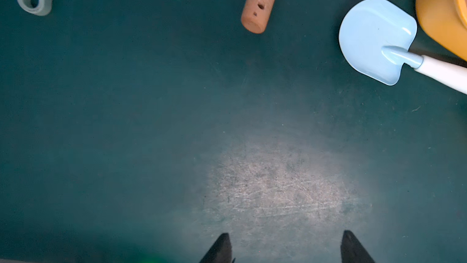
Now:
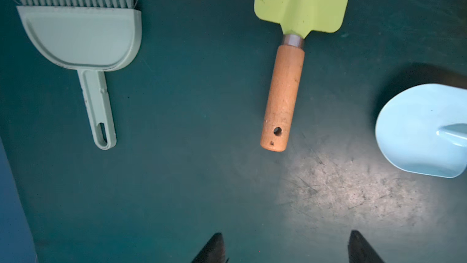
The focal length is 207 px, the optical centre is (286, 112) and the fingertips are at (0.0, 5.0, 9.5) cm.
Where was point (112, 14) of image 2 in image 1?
out of view
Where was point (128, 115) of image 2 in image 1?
out of view
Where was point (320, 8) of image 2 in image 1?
out of view
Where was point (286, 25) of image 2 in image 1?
out of view
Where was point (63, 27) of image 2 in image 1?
out of view
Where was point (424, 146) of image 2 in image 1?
[372, 56]
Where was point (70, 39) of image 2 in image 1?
out of view
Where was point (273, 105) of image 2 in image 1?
out of view
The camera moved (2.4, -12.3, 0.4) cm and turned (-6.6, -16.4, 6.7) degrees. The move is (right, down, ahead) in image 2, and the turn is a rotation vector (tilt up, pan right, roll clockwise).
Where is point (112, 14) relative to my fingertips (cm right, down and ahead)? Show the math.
Match in image 1: out of view, so can't triangulate
Estimated depth ≈ 18.9 cm
Right of the camera ≈ -15.9 cm
Down from the camera ≈ -8.4 cm
From the fingertips = (right, down, depth) − fingertips = (-15.9, -8.4, 18.9) − (0.0, 5.0, 9.5) = (-15.9, -13.4, 9.4) cm
Between the fingers? no
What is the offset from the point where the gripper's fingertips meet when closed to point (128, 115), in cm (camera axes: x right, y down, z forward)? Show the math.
Match in image 1: out of view, so can't triangulate
Estimated depth ≈ 22.6 cm
Right of the camera = (x − centre x) × depth / focal length = (128 − 286) × 22.6 / 207 = -17.3 cm
Down from the camera = (y − centre y) × depth / focal length = (115 − 112) × 22.6 / 207 = 0.3 cm
From the fingertips = (right, down, depth) − fingertips = (-17.3, 0.3, 22.6) − (0.0, 5.0, 9.5) = (-17.3, -4.7, 13.1) cm
Between the fingers? no
